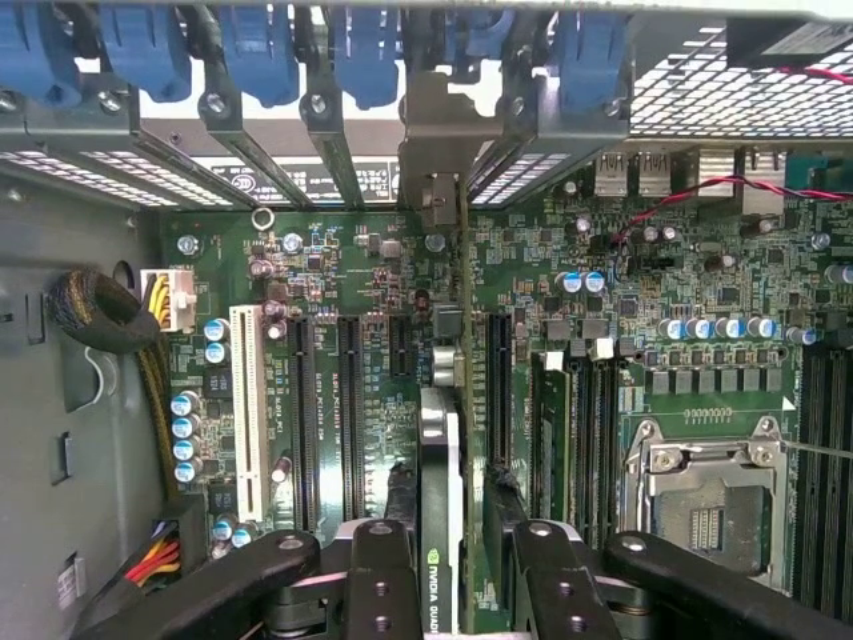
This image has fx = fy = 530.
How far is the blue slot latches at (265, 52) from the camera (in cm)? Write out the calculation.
Real size: about 1.2 cm
Opposite edges: (227, 60), (292, 47)
Size in the image = sqrt((292 - 227)^2 + (60 - 47)^2) = 66 px
Depth = focal length * real size / size in the image = 530 * 1.2 / 66 = 9.6 cm
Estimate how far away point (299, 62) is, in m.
0.102
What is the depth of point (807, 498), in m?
0.236
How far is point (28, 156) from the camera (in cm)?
12.0
